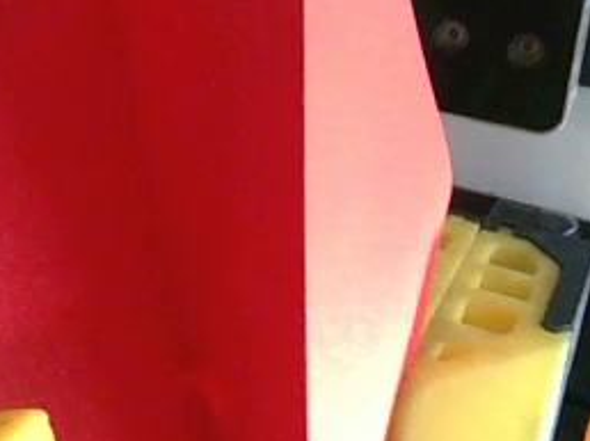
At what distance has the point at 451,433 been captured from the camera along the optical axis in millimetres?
163

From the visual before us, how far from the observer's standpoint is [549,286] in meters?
0.187

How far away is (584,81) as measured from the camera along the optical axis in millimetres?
215

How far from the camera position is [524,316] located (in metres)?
0.177

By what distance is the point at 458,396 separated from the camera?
16.2cm

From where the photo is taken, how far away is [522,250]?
0.651 ft

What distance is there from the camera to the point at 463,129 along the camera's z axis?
0.747 ft
